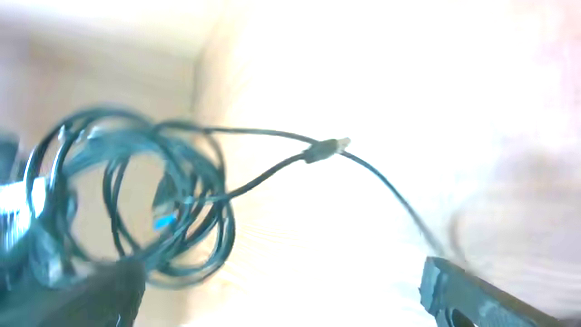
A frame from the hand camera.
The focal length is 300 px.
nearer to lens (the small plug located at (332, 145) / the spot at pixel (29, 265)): spot at pixel (29, 265)
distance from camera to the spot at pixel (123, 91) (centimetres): 81.0
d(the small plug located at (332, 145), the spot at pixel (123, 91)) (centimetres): 72.7
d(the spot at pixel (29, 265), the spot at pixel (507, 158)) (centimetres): 27.3
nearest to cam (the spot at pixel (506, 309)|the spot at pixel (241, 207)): spot at pixel (506, 309)
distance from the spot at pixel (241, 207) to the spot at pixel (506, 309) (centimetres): 47.5
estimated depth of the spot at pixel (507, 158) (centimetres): 17.6
